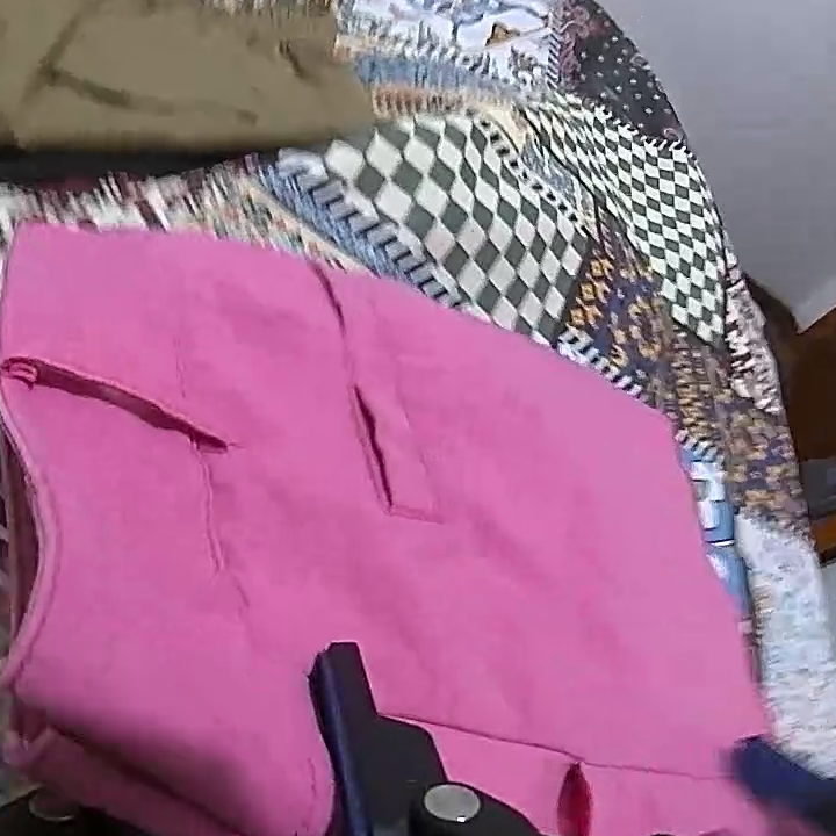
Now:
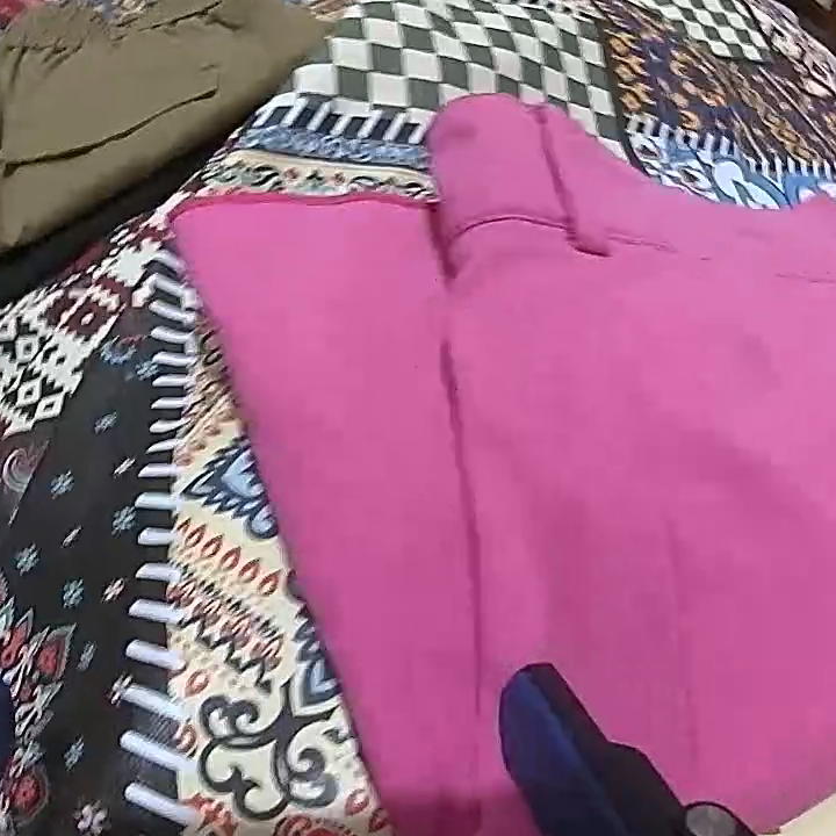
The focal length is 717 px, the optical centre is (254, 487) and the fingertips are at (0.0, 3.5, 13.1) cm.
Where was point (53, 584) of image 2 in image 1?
out of view
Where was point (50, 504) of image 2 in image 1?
out of view
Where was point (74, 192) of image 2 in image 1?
[93, 129]
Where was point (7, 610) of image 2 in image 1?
out of view
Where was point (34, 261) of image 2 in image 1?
[22, 163]
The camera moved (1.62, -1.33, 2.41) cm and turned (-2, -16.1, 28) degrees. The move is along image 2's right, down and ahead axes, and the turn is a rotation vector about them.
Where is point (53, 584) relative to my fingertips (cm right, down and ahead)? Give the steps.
Match in image 1: out of view, so can't triangulate
Depth by eye ≈ 17.6 cm
Right of the camera ≈ -5.1 cm
Down from the camera ≈ 2.5 cm
From the fingertips = (right, down, depth) − fingertips = (-5.1, 2.5, 17.6) − (0.0, 3.5, 13.1) = (-5.1, -1.0, 4.5) cm
Between the fingers? no
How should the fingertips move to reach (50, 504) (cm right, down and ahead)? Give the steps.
Match in image 1: out of view, so can't triangulate
Depth by eye ≈ 19.3 cm
Right of the camera ≈ -5.7 cm
Down from the camera ≈ 0.5 cm
From the fingertips = (right, down, depth) − fingertips = (-5.7, 0.5, 19.3) − (0.0, 3.5, 13.1) = (-5.7, -3.0, 6.2) cm
Between the fingers? no
